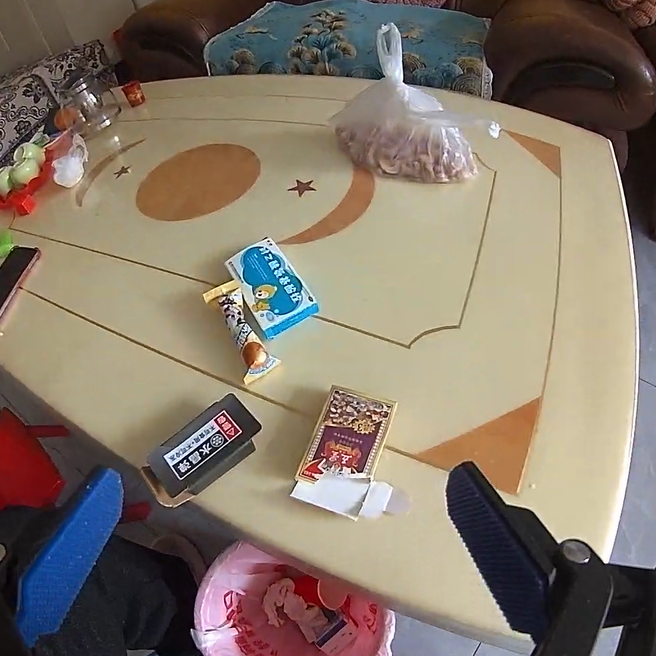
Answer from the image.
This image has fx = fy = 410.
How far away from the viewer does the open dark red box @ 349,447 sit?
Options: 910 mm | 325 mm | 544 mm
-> 325 mm
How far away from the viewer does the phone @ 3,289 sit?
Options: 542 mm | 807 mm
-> 542 mm
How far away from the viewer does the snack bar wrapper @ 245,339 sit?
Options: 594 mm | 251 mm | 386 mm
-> 386 mm
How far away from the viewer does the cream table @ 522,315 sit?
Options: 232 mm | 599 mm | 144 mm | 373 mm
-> 373 mm
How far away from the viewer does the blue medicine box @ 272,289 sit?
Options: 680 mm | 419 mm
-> 419 mm
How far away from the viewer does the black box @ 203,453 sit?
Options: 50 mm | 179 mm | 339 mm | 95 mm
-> 339 mm
